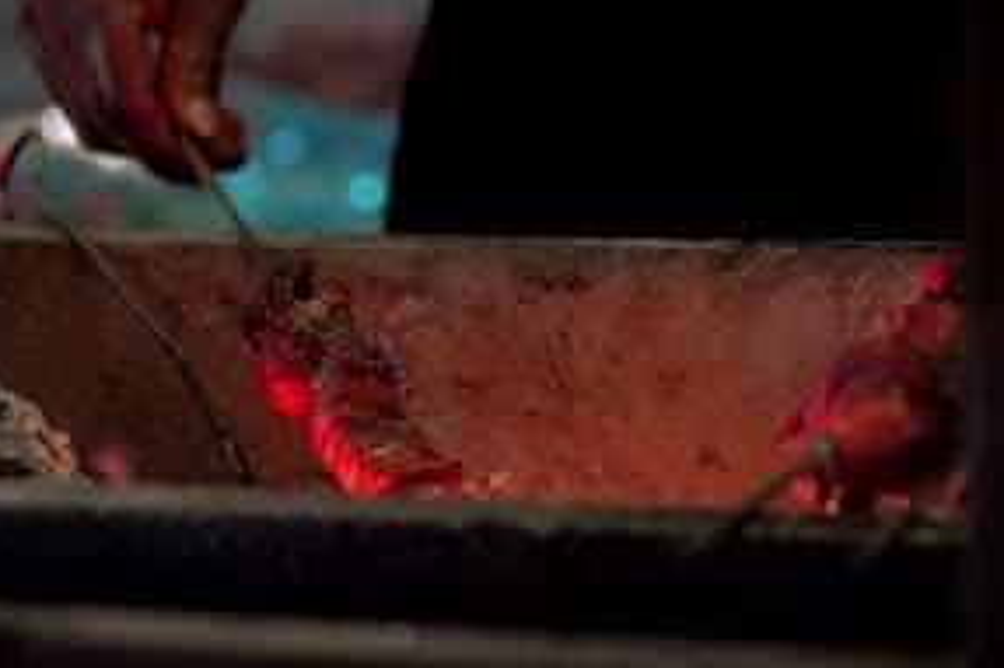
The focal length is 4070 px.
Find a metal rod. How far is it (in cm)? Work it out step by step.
Pixel: (120, 292)
Edge pixels: (12, 148), (253, 480)
Size in pixels = √((253 − 12)² + (480 − 148)²) = 410 px
True size ≈ 22.4 cm
Distance = focal length × true size ÷ size in pixels = 4070 × 22.4 ÷ 410 = 222.4 cm
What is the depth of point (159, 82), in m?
2.16
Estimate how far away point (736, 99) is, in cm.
239.6
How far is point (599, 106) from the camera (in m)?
2.44
